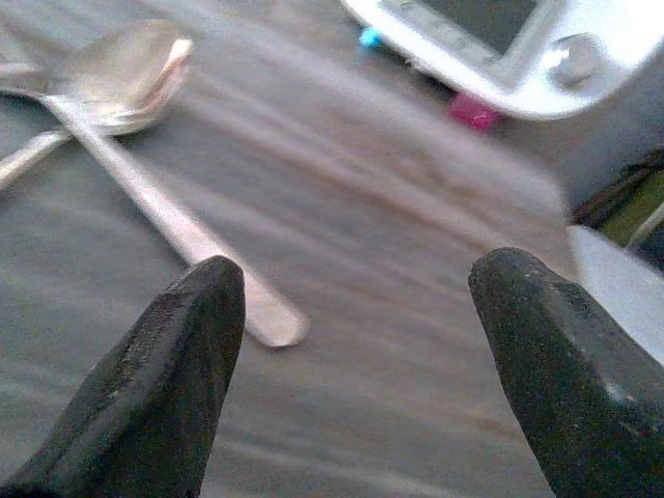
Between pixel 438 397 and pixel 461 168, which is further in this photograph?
pixel 461 168

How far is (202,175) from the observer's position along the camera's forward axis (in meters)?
0.160

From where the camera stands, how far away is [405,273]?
0.176m

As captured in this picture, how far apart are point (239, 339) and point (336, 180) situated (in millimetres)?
114

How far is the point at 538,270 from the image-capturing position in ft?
0.271

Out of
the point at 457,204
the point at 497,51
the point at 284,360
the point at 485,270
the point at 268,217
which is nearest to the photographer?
the point at 485,270

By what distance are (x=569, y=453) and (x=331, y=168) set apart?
15.6 cm

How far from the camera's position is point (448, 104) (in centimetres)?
31.9

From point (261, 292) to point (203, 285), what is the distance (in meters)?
0.058

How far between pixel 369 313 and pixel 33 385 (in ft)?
0.333

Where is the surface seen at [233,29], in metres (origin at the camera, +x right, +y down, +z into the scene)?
(-0.054, -0.123, 0.246)

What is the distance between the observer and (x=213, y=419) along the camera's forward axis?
77 millimetres

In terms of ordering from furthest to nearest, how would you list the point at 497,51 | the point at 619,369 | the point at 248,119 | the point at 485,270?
the point at 497,51 > the point at 248,119 > the point at 485,270 > the point at 619,369

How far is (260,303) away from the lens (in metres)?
0.134

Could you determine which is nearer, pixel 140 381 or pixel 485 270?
pixel 140 381

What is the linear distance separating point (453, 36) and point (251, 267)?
0.846 feet

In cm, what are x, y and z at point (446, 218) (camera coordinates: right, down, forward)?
(6.3, -1.0, 21.8)

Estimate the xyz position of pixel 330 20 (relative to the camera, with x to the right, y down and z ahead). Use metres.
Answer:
(0.004, -0.168, 0.322)

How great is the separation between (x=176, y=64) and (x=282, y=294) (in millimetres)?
114

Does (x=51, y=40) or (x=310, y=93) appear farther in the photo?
(x=310, y=93)

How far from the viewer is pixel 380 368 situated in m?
0.140

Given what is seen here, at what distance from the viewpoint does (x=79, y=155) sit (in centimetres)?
14.1

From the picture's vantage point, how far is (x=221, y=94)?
0.198 metres
